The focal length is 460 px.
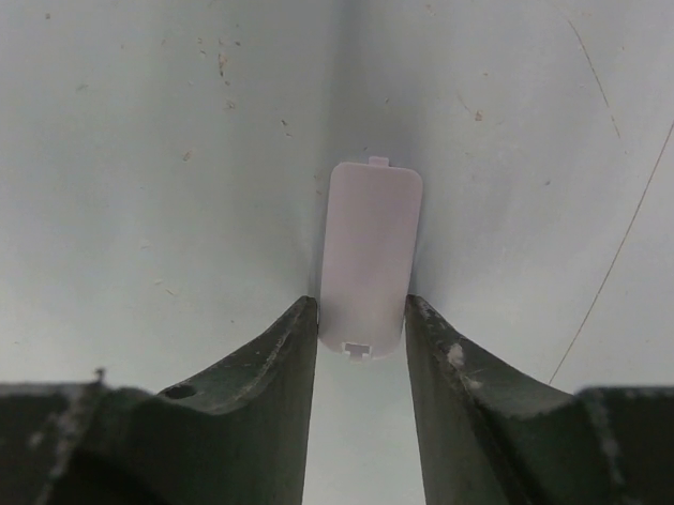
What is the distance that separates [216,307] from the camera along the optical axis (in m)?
0.159

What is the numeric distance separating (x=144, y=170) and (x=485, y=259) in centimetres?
11.1

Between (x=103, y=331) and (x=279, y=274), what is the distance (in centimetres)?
6.9

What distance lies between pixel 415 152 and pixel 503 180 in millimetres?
28

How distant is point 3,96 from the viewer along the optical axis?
14.5 centimetres

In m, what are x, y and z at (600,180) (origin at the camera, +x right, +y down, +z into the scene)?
(0.078, -0.021, 0.132)

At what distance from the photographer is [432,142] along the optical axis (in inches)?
5.29

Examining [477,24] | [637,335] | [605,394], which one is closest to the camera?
[605,394]

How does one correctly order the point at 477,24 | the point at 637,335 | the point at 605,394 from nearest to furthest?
1. the point at 605,394
2. the point at 477,24
3. the point at 637,335

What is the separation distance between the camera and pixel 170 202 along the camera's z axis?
0.149 meters

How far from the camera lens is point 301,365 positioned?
0.370 ft

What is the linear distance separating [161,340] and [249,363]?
0.088m

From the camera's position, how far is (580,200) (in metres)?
0.134

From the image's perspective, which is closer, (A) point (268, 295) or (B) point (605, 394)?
(B) point (605, 394)

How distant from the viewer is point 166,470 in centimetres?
4.6

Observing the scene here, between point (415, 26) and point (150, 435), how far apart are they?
0.121 metres

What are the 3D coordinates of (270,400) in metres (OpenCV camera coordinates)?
(-0.011, 0.025, 0.077)

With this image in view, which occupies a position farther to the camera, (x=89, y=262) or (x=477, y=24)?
(x=89, y=262)

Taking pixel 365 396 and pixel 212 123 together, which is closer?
pixel 212 123

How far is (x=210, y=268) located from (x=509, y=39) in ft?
0.374

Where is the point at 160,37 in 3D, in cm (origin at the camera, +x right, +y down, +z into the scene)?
(-5.1, -6.2, 13.4)

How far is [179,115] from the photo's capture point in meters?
0.140

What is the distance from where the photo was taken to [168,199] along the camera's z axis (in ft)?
0.489
